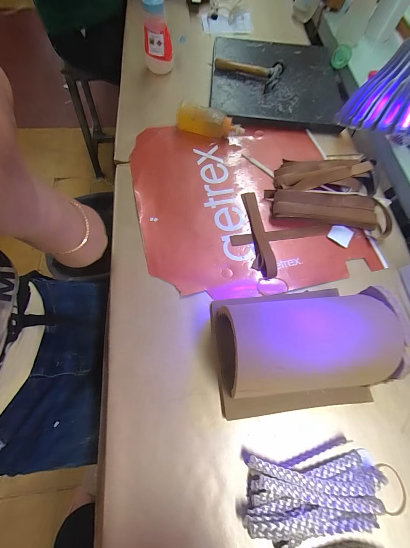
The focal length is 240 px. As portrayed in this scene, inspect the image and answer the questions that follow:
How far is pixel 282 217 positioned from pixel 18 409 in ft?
1.70

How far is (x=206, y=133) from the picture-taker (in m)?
0.51

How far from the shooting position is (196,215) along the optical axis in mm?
442

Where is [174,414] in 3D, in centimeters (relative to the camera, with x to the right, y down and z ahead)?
(-4.0, 18.6, 32.6)

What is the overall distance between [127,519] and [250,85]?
2.601 feet

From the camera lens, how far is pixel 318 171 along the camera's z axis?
0.45 meters

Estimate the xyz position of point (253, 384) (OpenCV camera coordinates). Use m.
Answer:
(0.065, 0.147, 0.324)

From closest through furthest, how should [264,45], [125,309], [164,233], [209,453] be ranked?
[209,453], [125,309], [164,233], [264,45]

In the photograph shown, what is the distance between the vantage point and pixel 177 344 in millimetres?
363

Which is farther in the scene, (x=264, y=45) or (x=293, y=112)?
(x=264, y=45)

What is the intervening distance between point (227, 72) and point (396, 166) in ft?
1.41

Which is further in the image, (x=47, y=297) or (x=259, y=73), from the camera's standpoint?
(x=259, y=73)

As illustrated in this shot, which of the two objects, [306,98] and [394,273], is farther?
[306,98]

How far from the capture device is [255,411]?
1.056 feet

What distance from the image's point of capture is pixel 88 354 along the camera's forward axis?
1.463 feet

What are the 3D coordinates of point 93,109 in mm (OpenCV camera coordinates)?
(-586, -864, 1259)

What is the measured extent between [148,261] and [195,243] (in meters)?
0.08

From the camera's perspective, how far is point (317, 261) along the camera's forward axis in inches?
16.28

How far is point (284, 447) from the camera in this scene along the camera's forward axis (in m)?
0.32

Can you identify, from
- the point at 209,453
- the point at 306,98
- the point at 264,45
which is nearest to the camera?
the point at 209,453

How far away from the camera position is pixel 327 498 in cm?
28.7

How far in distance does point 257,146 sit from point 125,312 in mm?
433

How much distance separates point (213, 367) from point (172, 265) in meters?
0.17
